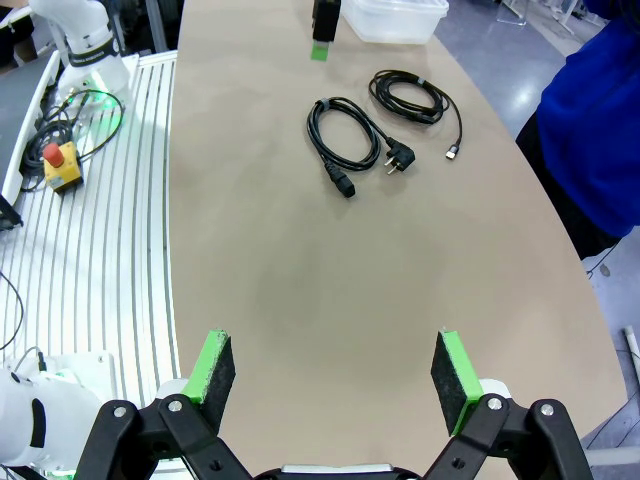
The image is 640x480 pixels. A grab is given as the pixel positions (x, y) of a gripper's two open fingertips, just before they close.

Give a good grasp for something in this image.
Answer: [[323, 191], [344, 166]]

